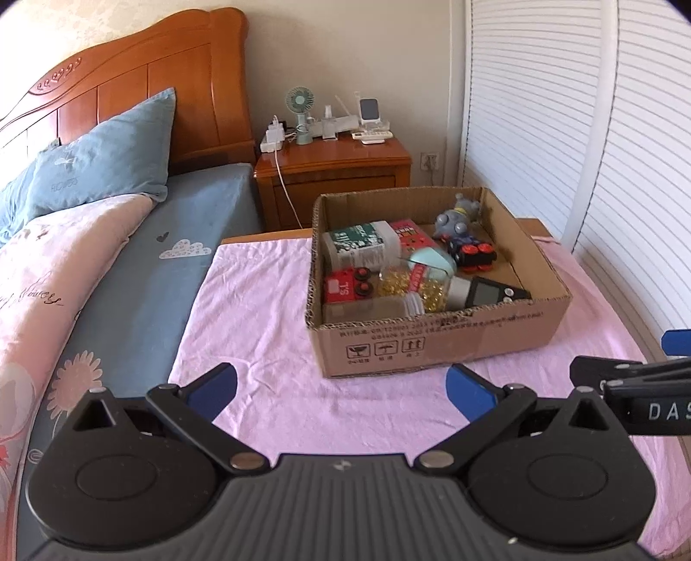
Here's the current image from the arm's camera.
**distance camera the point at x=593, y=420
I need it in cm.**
7 centimeters

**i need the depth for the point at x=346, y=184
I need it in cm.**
95 centimeters

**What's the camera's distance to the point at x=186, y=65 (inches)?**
32 inches

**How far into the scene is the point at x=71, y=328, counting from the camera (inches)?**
19 inches

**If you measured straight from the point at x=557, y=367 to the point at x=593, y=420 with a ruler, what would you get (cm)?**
27 centimeters

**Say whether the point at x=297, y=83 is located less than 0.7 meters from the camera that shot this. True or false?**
false

